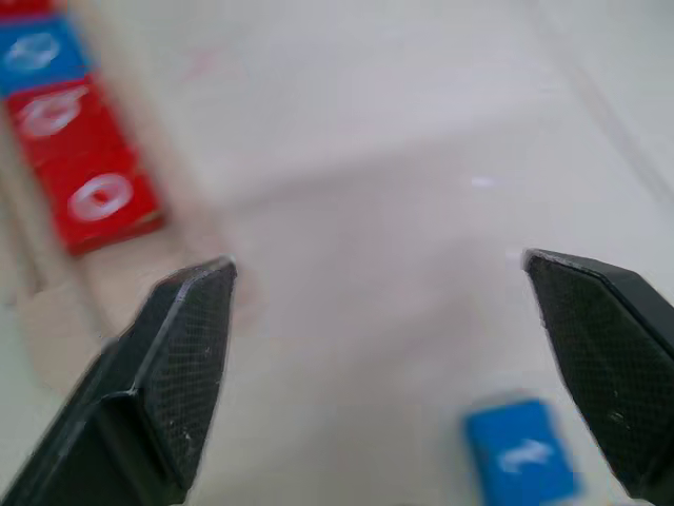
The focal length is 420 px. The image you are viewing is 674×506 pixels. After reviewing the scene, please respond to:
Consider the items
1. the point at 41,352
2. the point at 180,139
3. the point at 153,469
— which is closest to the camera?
the point at 153,469

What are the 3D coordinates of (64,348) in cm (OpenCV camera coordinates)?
(-7.7, 2.8, 11.9)

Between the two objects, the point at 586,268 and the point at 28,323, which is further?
the point at 28,323

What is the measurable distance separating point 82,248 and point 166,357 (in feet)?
0.282

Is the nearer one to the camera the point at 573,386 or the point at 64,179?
the point at 573,386

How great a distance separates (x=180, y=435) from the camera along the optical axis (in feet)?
0.218

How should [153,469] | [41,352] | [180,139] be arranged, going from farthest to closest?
[180,139], [41,352], [153,469]

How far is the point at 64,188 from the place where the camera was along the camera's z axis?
132 millimetres

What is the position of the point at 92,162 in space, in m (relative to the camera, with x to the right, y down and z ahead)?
(-0.080, -0.030, 0.138)

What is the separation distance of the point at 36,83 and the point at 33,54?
0.015 metres

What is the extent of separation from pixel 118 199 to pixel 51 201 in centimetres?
2.0

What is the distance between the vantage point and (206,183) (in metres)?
0.149

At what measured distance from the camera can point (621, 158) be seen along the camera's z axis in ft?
0.649

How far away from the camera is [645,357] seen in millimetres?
64

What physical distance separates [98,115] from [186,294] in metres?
0.109

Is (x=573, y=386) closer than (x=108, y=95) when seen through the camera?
Yes

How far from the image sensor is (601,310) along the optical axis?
2.88 inches

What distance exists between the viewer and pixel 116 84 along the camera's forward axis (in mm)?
156

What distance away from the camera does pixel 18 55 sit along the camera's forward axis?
0.148 meters

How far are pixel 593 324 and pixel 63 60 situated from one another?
0.187 metres

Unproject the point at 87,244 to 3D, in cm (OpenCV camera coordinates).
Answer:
(-7.7, -0.3, 13.0)

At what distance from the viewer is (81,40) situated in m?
0.160
